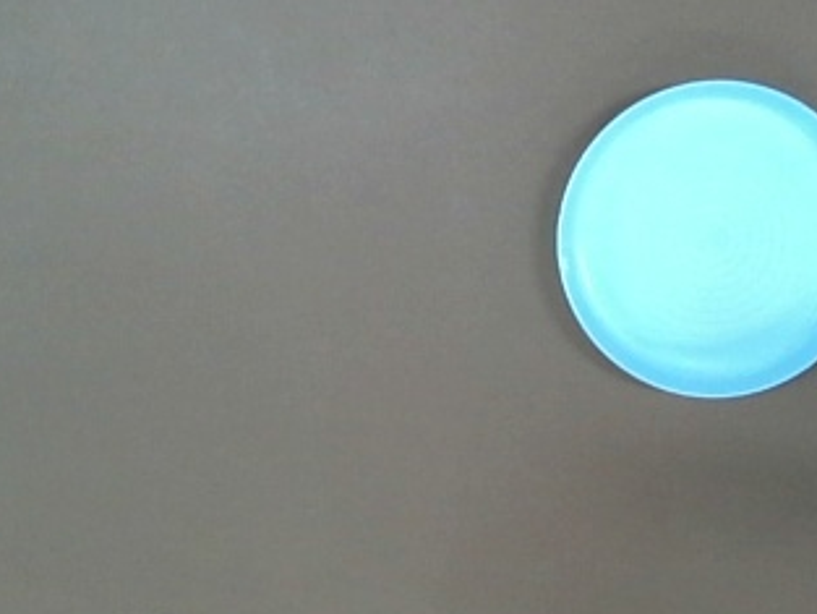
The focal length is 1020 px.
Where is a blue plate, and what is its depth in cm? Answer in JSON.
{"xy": [719, 220], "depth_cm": 60.5}
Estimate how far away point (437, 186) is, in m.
0.613
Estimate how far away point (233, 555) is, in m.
0.644
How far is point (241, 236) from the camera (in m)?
0.620
